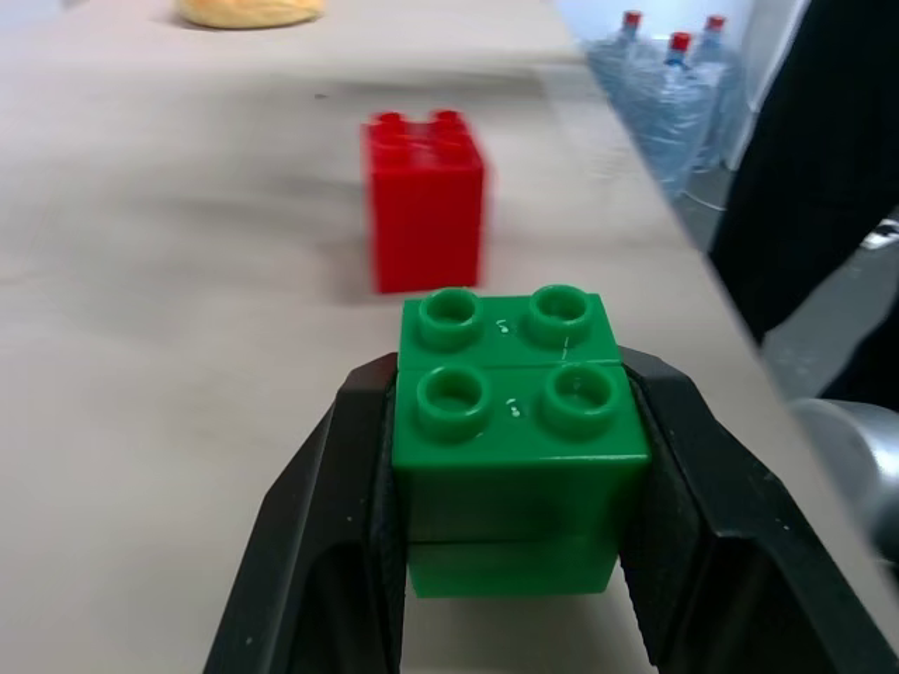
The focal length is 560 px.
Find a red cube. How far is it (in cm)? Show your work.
Position in the image: (424, 197)
Edges: (369, 204), (485, 197)
Span in the image = √((485 − 369)² + (204 − 197)²) = 116 px
Actual span ≈ 2.9 cm
Distance = focal length × actual span / span in the image = 560 × 2.9 / 116 = 14.0 cm
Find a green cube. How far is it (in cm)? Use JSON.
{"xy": [509, 428], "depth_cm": 7.0}
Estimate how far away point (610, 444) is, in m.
0.068
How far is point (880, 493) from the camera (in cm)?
26.2
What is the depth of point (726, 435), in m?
0.067
